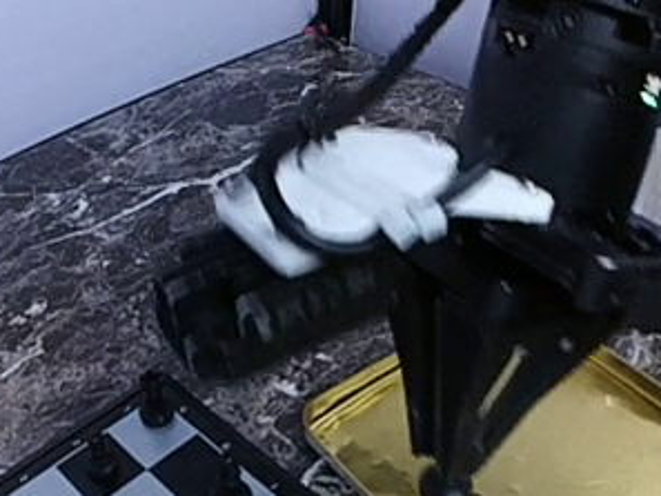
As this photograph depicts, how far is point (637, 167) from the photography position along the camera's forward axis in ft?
0.66

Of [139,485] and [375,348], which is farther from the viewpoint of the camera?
[375,348]

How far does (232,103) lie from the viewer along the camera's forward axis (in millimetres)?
659

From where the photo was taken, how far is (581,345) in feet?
0.71

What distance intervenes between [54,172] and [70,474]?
299 mm

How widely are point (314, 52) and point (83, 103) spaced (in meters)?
0.24

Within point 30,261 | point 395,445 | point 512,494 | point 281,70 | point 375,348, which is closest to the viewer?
point 512,494

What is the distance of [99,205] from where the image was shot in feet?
1.74

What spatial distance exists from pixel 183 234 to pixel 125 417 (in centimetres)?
17.4

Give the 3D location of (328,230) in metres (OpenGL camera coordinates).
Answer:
(0.000, 0.004, -0.169)

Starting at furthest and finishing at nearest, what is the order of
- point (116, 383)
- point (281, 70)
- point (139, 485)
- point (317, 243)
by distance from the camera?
point (281, 70), point (116, 383), point (139, 485), point (317, 243)

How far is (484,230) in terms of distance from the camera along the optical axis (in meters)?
0.20

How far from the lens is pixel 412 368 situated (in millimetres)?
234

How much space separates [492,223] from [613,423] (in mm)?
242

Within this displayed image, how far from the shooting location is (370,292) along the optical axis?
0.19m

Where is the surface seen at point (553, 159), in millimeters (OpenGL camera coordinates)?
(59, 24, -195)

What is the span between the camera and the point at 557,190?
19.7 centimetres

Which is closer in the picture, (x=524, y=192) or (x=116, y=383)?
(x=524, y=192)

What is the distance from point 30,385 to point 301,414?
5.90 inches

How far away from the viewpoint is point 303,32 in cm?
84.6

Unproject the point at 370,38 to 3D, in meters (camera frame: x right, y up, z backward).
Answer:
(0.045, 0.239, -0.852)

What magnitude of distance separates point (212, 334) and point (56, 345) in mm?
284

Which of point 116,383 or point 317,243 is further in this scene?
point 116,383
